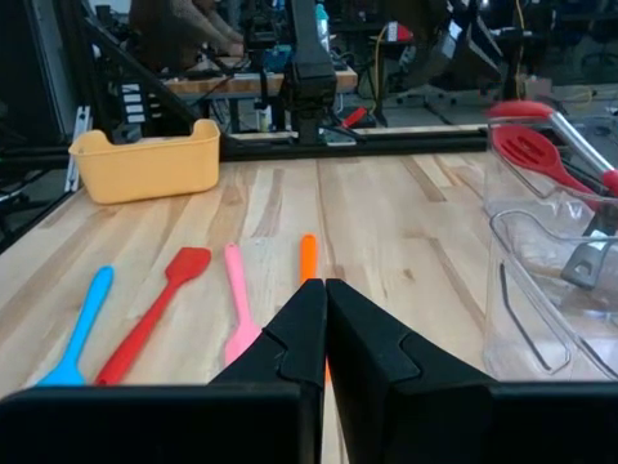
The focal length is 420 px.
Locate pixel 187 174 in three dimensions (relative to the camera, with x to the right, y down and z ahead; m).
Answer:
(-0.174, -0.082, 0.589)

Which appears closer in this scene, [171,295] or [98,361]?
[98,361]

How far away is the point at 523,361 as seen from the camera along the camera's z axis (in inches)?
12.00

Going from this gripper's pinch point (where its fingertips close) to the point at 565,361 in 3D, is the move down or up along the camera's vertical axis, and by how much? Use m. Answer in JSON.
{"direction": "down", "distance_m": 0.074}

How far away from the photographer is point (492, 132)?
0.508 metres

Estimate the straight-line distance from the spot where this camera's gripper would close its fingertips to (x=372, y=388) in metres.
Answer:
0.041

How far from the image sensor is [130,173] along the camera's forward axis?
0.565 m

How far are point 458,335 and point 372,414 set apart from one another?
28.6 cm

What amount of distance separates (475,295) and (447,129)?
524mm

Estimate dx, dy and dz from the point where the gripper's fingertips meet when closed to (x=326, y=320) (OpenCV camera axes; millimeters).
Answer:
(-3, -1, -24)

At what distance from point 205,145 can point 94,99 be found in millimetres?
246

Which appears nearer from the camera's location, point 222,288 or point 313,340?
point 313,340

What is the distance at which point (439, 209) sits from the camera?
1.761ft

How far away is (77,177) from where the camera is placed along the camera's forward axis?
0.644 metres

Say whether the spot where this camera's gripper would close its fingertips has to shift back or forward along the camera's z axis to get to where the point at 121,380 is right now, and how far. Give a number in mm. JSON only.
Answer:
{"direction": "forward", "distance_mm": 184}

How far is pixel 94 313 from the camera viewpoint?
359 mm

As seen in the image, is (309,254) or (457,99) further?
(457,99)

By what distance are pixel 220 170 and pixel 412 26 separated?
0.373 m

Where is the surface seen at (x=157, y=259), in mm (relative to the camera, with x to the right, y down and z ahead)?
(-163, 30, 443)

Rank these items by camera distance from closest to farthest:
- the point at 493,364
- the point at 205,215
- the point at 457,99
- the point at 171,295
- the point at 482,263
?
the point at 493,364 → the point at 171,295 → the point at 482,263 → the point at 205,215 → the point at 457,99

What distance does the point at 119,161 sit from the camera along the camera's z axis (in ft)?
1.817

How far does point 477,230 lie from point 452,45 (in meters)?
0.200

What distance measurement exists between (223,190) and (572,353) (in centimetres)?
47.1

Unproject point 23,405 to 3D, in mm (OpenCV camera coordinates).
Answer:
(-23, 14, 33)

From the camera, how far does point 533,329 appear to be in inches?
13.09

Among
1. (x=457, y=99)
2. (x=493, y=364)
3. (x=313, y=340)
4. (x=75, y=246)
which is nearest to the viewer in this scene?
(x=313, y=340)

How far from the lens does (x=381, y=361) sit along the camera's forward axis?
6.6 centimetres
